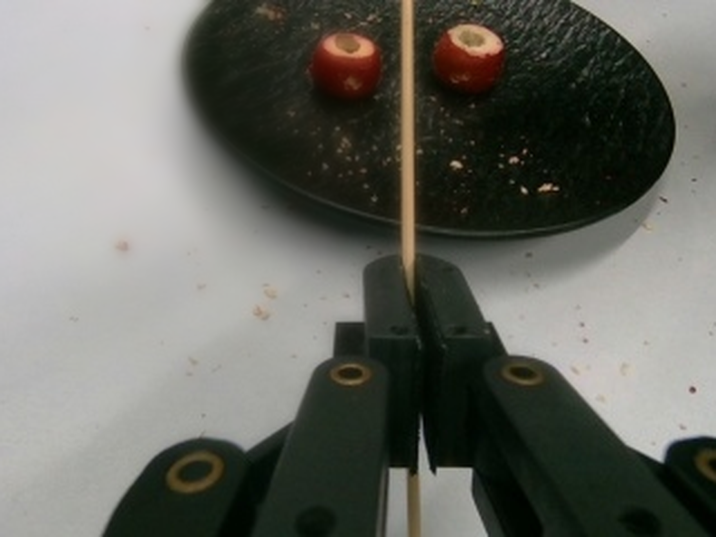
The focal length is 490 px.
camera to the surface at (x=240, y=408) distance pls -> 13.5 centimeters
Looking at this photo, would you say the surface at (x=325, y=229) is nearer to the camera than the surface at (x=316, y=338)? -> Nope
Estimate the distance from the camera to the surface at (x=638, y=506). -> 4.7 centimeters
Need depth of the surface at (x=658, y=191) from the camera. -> 20.6 centimeters
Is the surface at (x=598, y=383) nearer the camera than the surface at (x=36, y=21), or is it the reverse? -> The surface at (x=598, y=383)
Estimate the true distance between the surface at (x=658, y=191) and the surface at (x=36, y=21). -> 30.5 centimeters
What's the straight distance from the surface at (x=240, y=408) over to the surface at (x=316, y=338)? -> 3.0 centimeters
